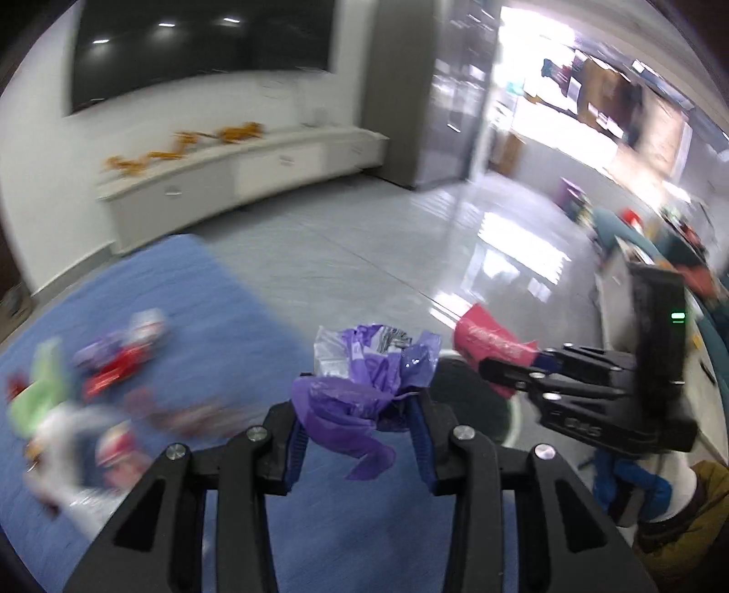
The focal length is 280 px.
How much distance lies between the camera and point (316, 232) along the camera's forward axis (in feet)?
4.32

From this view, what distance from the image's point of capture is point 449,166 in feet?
6.79

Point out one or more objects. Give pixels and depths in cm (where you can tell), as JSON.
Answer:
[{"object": "blue mat", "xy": [190, 297], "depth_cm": 27.8}, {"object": "round white-rimmed bin", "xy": [474, 402], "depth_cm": 55.3}, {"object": "crumpled purple plastic wrapper", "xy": [360, 387], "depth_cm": 10.1}, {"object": "cluttered desk", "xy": [661, 283]}, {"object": "long white low cabinet", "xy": [246, 169], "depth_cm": 116.0}]

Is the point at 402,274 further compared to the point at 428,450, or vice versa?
the point at 402,274

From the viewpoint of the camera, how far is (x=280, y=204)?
152.7 centimetres

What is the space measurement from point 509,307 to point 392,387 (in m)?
1.16

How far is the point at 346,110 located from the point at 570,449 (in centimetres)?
232.1

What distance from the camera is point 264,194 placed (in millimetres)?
1330

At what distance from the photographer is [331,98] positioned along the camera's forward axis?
5.040 feet

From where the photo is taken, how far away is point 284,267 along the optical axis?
108.3 centimetres

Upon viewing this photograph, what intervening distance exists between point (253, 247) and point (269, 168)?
1.490ft

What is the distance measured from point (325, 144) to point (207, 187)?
0.75 metres

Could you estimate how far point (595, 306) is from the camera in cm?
121.9

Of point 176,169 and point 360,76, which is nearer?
point 176,169

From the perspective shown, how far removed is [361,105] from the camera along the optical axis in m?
1.74

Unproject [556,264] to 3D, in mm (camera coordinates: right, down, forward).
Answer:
(1288, -282, 1499)

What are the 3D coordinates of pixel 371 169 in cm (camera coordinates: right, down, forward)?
(8.6, -108.7, 201.8)
